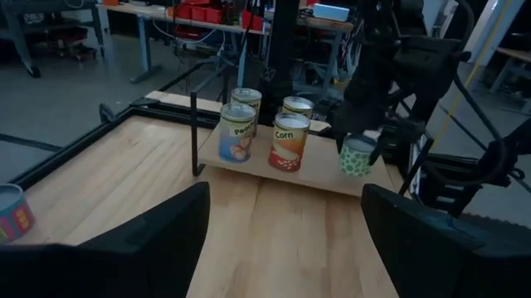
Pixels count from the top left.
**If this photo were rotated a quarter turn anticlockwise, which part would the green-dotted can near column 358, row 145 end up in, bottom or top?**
top

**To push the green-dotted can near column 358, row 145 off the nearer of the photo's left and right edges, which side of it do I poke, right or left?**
left

